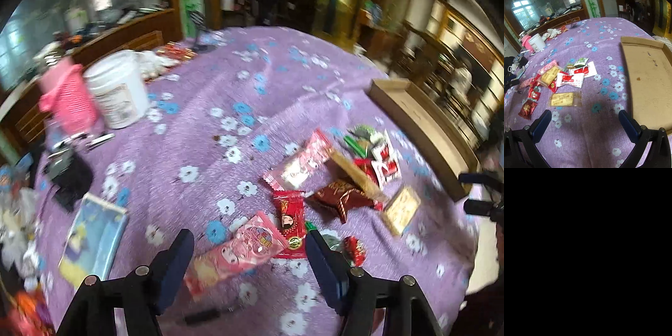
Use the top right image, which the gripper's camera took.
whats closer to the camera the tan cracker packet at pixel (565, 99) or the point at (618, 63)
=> The tan cracker packet at pixel (565, 99)
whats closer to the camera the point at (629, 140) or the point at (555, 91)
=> The point at (629, 140)
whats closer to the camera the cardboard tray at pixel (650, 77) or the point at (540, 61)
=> The cardboard tray at pixel (650, 77)
